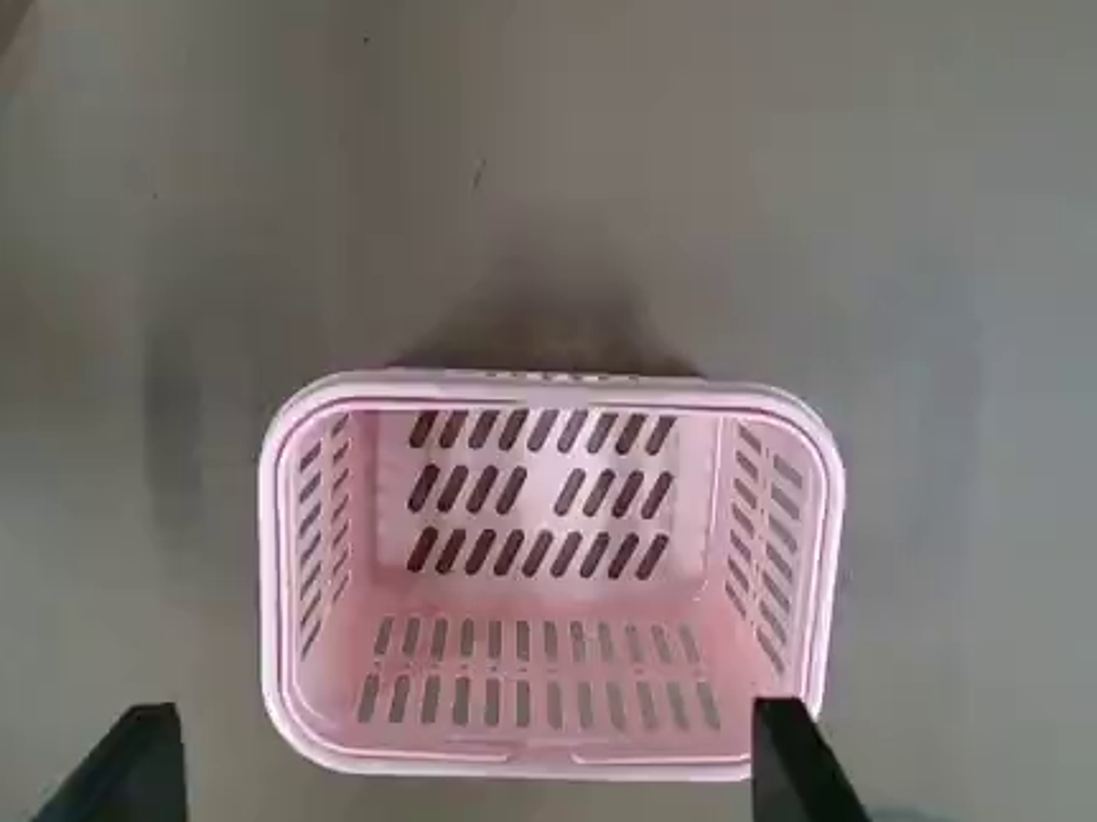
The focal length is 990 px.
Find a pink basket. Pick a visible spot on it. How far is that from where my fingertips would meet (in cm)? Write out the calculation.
Where the fingertips would meet: pixel (476, 706), depth: about 15.6 cm
Pink basket: pixel (530, 573), depth: about 62.9 cm
Ahead = object depth - fingertip depth = 62.9 - 15.6 = 47.3 cm
Right of the fingertips: about 0.9 cm
Down from the fingertips: about 8.1 cm
Straight-line distance = sqrt(ahead^2 + right^2 + down^2) = sqrt(47.3^2 + 0.9^2 + 8.1^2) = 48.0 cm
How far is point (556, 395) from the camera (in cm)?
45.9
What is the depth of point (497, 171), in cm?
58.2
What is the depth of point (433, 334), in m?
0.600
